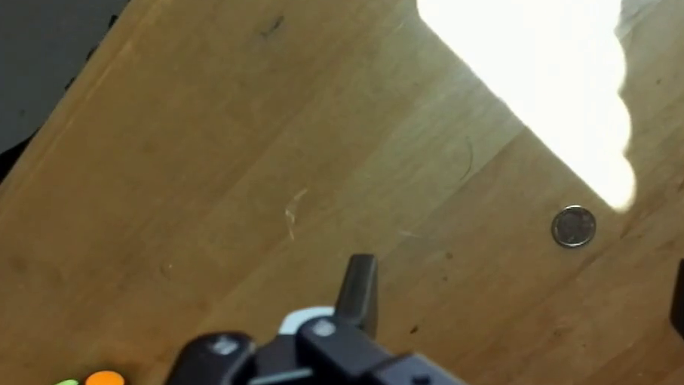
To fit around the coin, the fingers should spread 2.5 cm.
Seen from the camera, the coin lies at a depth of 30.9 cm.
